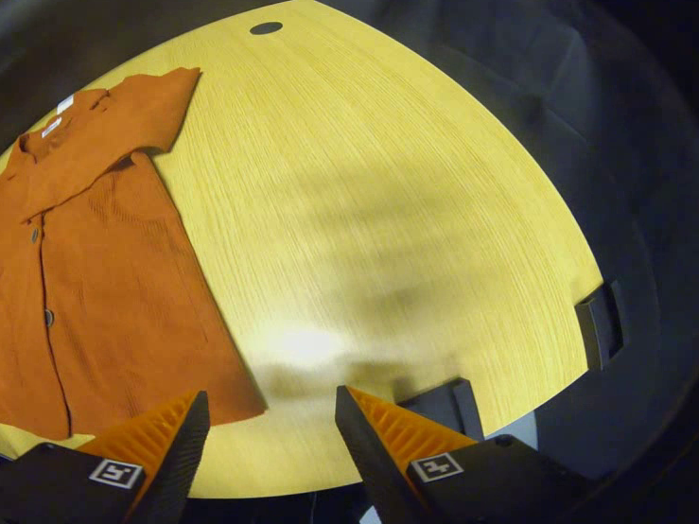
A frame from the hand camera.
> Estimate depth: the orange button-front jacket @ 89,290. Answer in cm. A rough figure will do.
Roughly 22 centimetres from the viewpoint.
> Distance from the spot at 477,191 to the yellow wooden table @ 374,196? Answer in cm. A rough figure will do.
Roughly 10 centimetres.
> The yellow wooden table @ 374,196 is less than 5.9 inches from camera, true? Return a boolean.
False
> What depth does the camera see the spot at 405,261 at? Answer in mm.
Close to 237 millimetres.
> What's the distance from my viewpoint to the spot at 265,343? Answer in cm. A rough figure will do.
Its depth is about 22 centimetres.
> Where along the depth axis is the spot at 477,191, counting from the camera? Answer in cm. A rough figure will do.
Looks like 25 centimetres.
